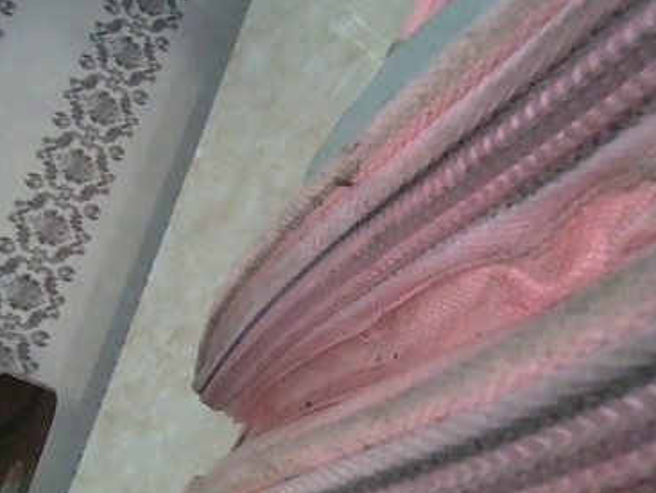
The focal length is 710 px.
The camera depth at the spot at pixel (153,164) is 0.662 meters.
Along the camera's viewing axis, the spot at pixel (162,124) is 0.671 meters out.
The distance between the lens and the spot at pixel (34,147) is 0.586 meters.
Ranking the spot at pixel (2,379) and the spot at pixel (228,90) by depth, the farther comes out as the spot at pixel (228,90).
The camera depth at the spot at pixel (115,79) is 0.642 meters.
The estimated distance from the spot at pixel (115,79) to the spot at pixel (90,156) is 0.077 meters.
The spot at pixel (90,156) appears at a camera distance of 0.619 meters.
